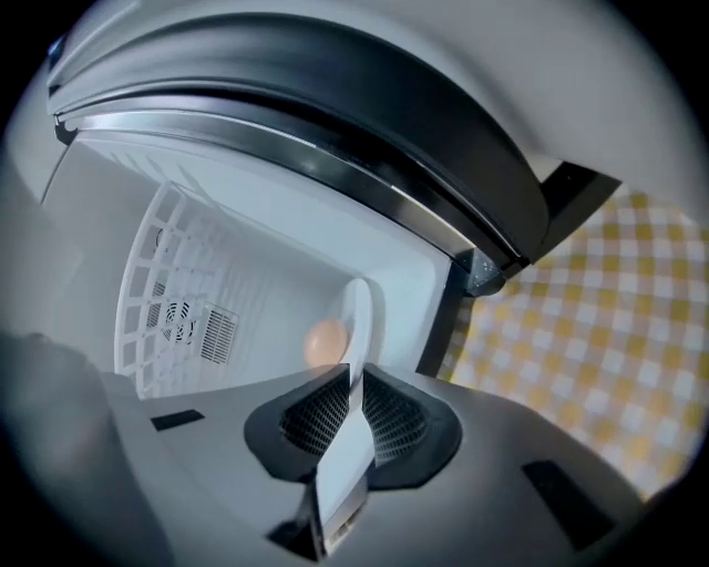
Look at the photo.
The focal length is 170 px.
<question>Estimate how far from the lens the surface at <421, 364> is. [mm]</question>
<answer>92 millimeters</answer>
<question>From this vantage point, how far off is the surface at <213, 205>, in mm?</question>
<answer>116 millimeters</answer>
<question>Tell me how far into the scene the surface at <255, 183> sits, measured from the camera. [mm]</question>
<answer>72 millimeters</answer>
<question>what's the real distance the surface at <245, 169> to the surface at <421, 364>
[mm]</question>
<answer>144 millimeters</answer>
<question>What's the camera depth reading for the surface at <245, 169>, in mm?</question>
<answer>64 millimeters</answer>
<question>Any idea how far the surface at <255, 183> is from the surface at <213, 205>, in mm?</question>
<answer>89 millimeters</answer>
